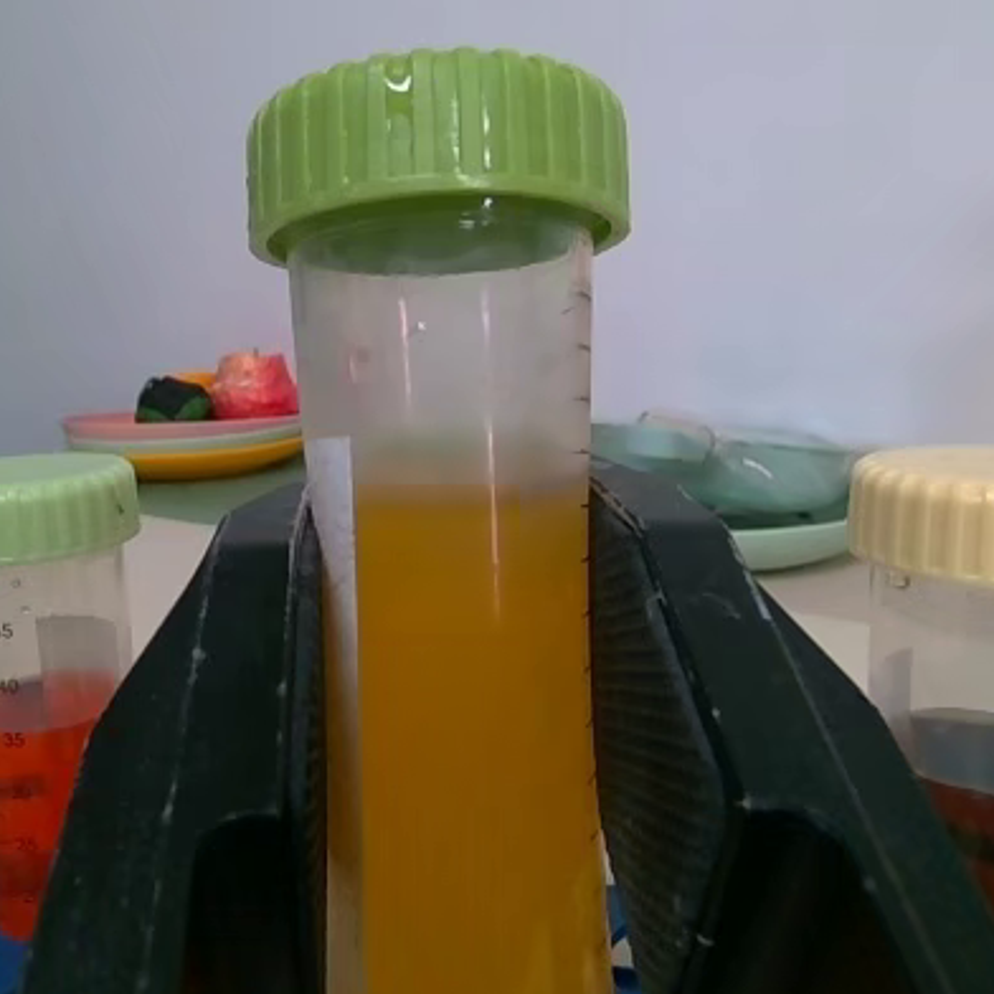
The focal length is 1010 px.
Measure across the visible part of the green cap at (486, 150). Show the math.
Physical span: about 3.0 cm
Edges: (248, 161), (623, 144)
Apparent span = sqrt((623 - 248)^2 + (161 - 144)^2) = 375 px
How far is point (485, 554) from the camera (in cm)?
7.7
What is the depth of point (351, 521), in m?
0.079
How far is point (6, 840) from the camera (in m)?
0.164
